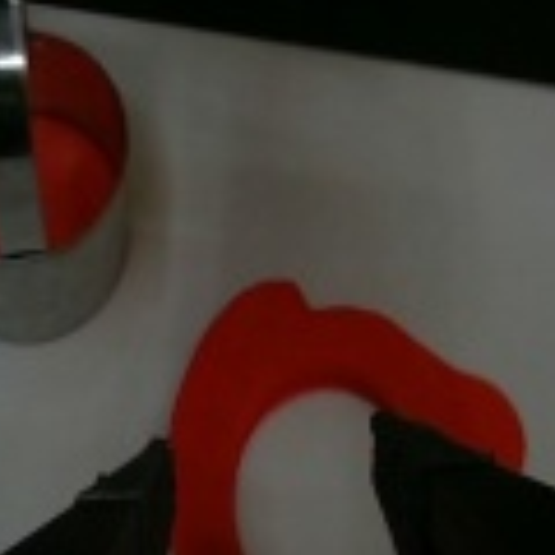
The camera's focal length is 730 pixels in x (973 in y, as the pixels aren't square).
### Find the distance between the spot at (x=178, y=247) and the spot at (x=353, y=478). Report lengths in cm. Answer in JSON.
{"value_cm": 7.2}

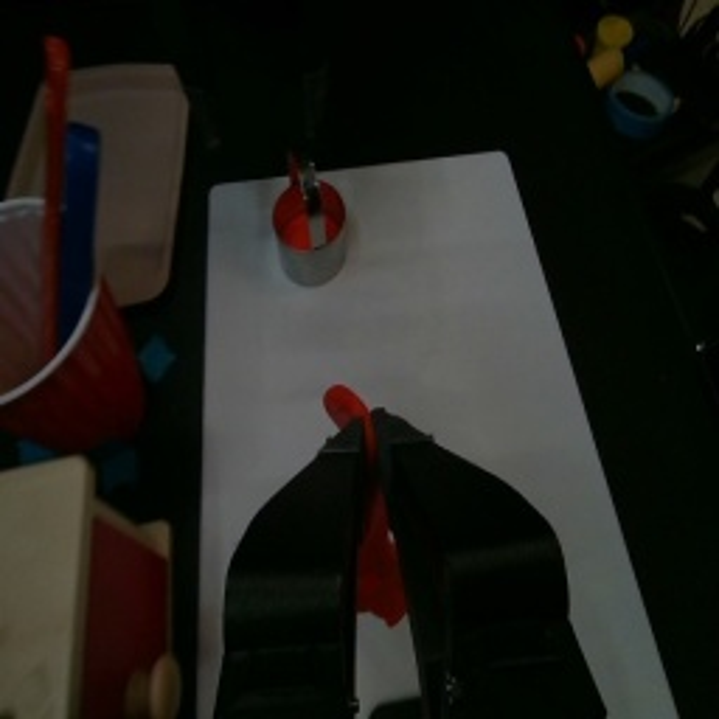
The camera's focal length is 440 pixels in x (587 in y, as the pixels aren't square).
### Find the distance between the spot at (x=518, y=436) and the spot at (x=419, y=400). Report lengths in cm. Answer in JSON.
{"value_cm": 7.5}

